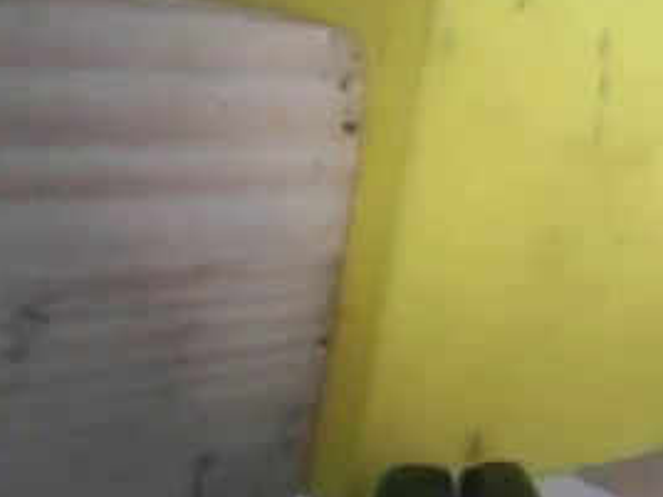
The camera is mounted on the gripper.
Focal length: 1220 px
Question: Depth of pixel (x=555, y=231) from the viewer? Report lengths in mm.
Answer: I'd estimate 132 millimeters.

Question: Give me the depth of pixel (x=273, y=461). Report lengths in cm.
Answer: Around 12.0 centimeters.

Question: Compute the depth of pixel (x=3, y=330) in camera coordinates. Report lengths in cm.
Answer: The camera is 9.9 centimeters from pixel (x=3, y=330).

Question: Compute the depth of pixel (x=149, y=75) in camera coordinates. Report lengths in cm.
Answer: Somewhere near 10.1 centimeters.

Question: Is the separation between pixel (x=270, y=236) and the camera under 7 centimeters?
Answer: No

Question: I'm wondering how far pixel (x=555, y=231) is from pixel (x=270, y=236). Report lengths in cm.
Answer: roughly 3.5 centimeters

